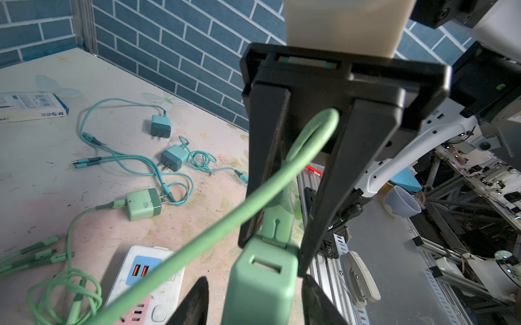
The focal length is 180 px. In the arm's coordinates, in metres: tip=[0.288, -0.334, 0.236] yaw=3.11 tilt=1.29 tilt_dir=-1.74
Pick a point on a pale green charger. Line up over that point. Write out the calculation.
Pale green charger: pixel (144, 204)
Going straight down, the gripper lands at: (251, 283)
Offset right in the image ≈ -0.100 m
Offset up in the image ≈ 0.156 m
Image right, in the arm's axes = (cos(yaw), sin(yaw)) = (cos(3.11), sin(3.11)) = (-1.000, 0.032)
Image up, in the arm's axes = (-sin(yaw), cos(yaw)) = (-0.032, -1.000)
Move = offset right × image right + offset up × image up = -0.100 × (-1.000, 0.032) + 0.156 × (-0.032, -1.000) = (0.095, -0.159) m
New position = tip + move = (0.288, -0.334) + (0.095, -0.159) = (0.383, -0.493) m
Distance to move = √(0.095² + (-0.159)²) = 0.185 m
Lined up already (within 0.02 m)? 0.185 ≥ 0.02, so no
